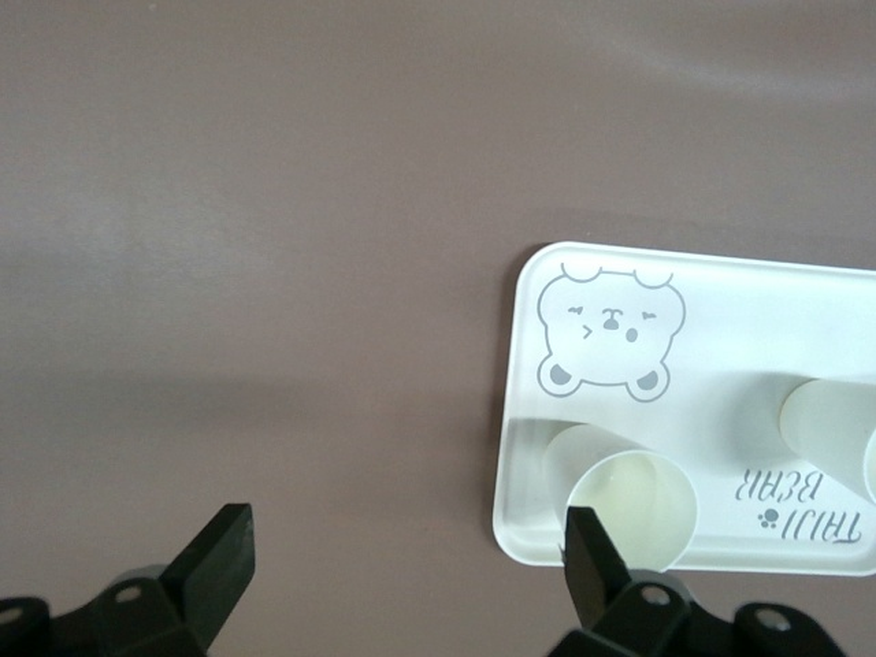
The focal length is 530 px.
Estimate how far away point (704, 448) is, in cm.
37.5
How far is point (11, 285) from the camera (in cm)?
32.8
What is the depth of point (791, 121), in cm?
35.3
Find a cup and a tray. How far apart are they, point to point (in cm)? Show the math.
Cup: at (639, 493), depth ≈ 35.3 cm
Tray: at (726, 334), depth ≈ 36.6 cm
Offset across the image ≈ 12.4 cm
Depth offset = 36.6 - 35.3 = 1.3 cm
Total distance = √(offset across the image² + depth offset²) = √(12.4² + 1.3²) = 12.5 cm
